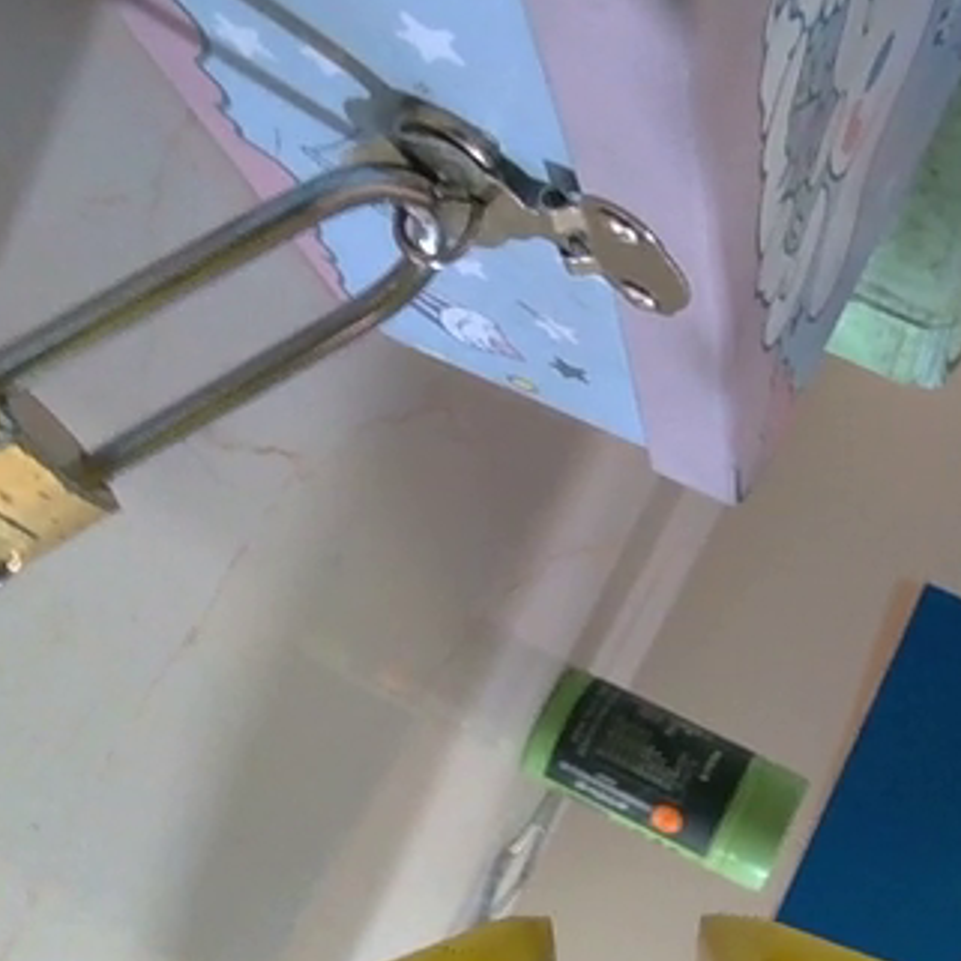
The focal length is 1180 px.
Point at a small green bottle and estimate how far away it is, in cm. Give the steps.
Position in the image: (615, 749)
Endpoints: (638, 826), (691, 722)
Size in the image = √((691 − 638)² + (826 − 722)²) = 117 px
True size ≈ 4.6 cm
Depth = focal length × true size / size in the image = 1180 × 4.6 / 117 = 46.4 cm
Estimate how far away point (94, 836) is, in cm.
19.9
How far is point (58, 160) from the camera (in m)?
0.13
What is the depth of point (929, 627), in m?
0.75
